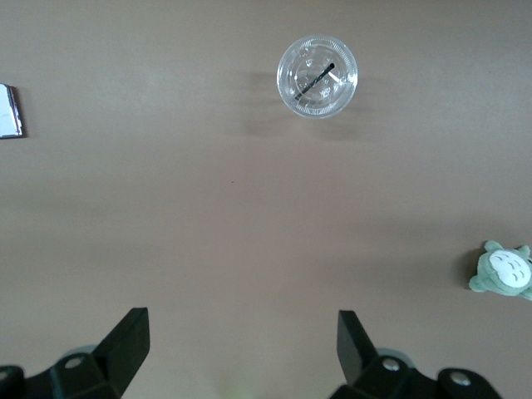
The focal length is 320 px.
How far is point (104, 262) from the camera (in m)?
0.61
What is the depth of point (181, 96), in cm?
54.1
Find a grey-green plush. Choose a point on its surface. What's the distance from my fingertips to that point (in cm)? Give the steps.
Where the fingertips would meet: at (246, 317), depth ≈ 16.4 cm
Grey-green plush: at (503, 271), depth ≈ 51.7 cm
Forward = object depth - fingertip depth = 51.7 - 16.4 = 35.3 cm
Right of the fingertips ≈ 39.2 cm
Down from the fingertips ≈ 5.5 cm
Straight-line distance = sqrt(forward^2 + right^2 + down^2) = sqrt(35.3^2 + 39.2^2 + 5.5^2) = 53.0 cm
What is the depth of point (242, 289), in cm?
61.0
